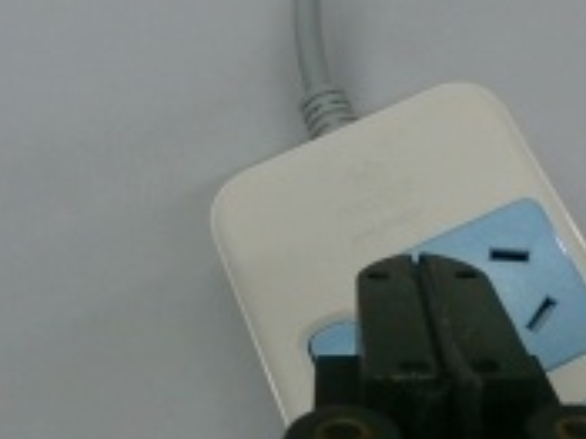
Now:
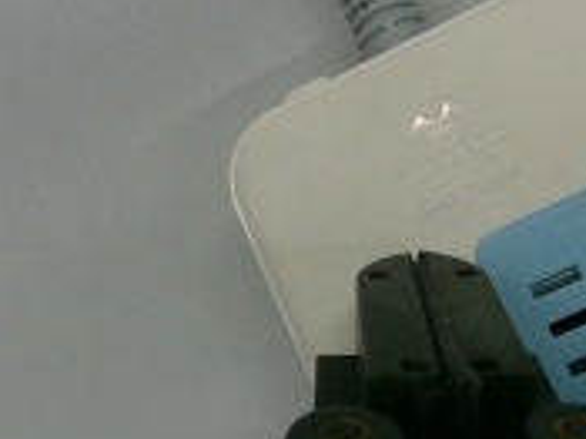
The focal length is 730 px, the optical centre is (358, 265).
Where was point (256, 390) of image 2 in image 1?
[217, 407]
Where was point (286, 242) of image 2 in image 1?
[250, 260]
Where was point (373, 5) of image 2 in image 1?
[322, 108]
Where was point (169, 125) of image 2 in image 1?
[164, 202]
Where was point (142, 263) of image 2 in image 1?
[132, 305]
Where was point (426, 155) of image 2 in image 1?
[356, 200]
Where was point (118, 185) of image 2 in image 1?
[120, 246]
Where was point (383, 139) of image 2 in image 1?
[325, 189]
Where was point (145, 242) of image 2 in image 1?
[137, 289]
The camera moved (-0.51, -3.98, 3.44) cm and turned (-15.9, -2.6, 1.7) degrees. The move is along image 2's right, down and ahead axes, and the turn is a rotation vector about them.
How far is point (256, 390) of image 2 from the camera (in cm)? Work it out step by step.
In image 1: (217, 407)
Lens distortion: small
Corrected for the turn = (217, 407) rotated by (15.9, 2.6, -1.7) degrees = (254, 206)
Parallax in y = 206 − 390 = -184 px
Pixels from centre = 206 − 265 = -59 px
Depth = (focal length × move down − pixels from centre × move ahead) / parallax = (730 × (-3.98) − (-59) × 3.44) / (-184) = (-2905.4 − (-202.96)) / (-184) = -2702.44 / (-184) = 14.7 cm
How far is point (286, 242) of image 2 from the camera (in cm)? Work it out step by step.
In image 1: (250, 260)
Lens distortion: small
Corrected for the turn = (250, 260) rotated by (15.9, 2.6, -1.7) degrees = (277, 55)
Parallax in y = 55 − 242 = -187 px
Pixels from centre = 55 − 265 = -210 px
Depth = (focal length × move down − pixels from centre × move ahead) / parallax = (730 × (-3.98) − (-210) × 3.44) / (-187) = (-2905.4 − (-722.4)) / (-187) = -2183 / (-187) = 11.7 cm
